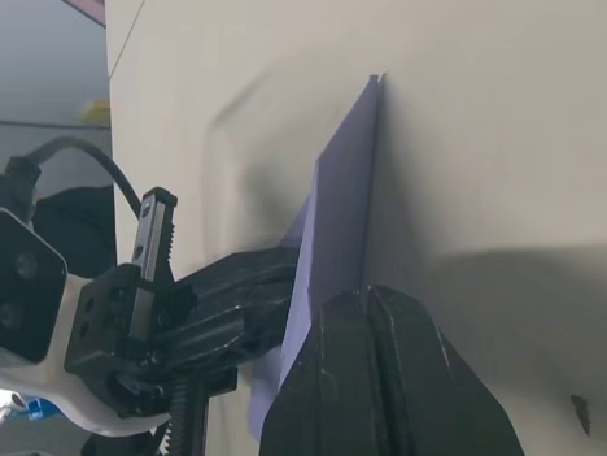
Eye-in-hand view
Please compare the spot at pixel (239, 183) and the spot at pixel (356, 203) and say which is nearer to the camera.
The spot at pixel (356, 203).

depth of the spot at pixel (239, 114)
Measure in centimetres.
About 26.0 centimetres.

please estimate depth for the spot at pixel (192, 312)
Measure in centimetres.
About 18.2 centimetres.

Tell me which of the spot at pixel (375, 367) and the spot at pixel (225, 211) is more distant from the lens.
The spot at pixel (225, 211).

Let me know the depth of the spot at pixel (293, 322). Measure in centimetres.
About 12.2 centimetres.

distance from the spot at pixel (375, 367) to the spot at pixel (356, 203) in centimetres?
About 8.1 centimetres.

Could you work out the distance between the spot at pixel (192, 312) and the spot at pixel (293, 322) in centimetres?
About 7.1 centimetres.

